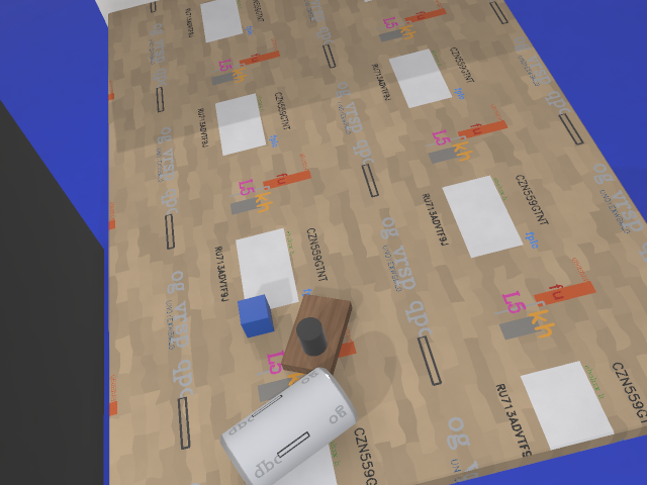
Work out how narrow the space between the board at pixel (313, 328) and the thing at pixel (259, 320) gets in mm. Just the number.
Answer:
25
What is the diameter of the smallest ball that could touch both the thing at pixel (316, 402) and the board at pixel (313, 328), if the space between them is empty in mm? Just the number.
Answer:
11
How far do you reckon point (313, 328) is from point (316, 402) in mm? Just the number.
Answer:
89
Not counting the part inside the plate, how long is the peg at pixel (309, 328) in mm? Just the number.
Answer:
35
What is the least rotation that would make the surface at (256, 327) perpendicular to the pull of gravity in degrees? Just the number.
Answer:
90
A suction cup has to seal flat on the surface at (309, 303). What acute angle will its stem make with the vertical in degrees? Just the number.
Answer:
0
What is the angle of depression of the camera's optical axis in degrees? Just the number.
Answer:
52
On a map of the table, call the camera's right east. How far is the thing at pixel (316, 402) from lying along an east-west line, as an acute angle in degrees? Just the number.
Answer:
34
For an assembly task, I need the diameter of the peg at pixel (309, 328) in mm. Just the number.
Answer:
27
